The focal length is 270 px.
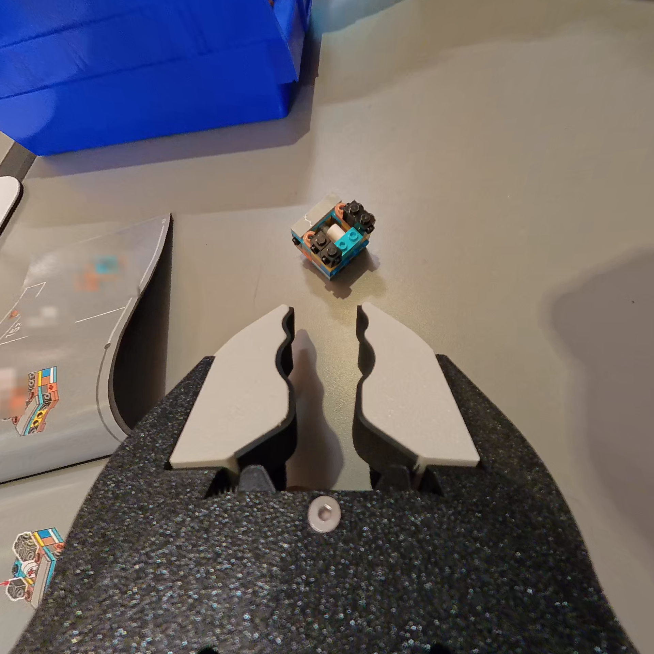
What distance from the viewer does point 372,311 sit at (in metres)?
0.12

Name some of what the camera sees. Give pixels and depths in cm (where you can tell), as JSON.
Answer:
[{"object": "blue bin", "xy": [148, 71], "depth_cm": 19.6}, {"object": "open instruction booklet", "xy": [78, 318]}, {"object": "small partly built lego model", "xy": [332, 237], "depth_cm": 14.9}]

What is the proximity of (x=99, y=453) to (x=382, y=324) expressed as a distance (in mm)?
159

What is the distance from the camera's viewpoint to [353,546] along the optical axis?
0.150 feet

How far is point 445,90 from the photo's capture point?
204 millimetres

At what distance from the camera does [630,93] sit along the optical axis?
17.2 centimetres

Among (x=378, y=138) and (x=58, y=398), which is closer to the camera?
(x=58, y=398)

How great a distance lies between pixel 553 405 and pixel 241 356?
0.456 feet

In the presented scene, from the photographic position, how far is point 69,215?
239 millimetres

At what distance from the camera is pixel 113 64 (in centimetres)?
19.2

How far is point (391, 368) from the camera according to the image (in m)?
0.09

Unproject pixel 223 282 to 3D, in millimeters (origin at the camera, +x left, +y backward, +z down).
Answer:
(69, -185, -30)

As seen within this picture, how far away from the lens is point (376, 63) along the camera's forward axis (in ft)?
0.75

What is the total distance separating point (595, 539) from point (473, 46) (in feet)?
1.05

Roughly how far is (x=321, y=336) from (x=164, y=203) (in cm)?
17.7

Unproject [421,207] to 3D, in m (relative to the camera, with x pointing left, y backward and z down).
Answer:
(-0.060, -0.174, -0.076)

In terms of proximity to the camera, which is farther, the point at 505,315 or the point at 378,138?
the point at 378,138

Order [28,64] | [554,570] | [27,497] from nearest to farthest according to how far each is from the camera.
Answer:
[554,570]
[27,497]
[28,64]
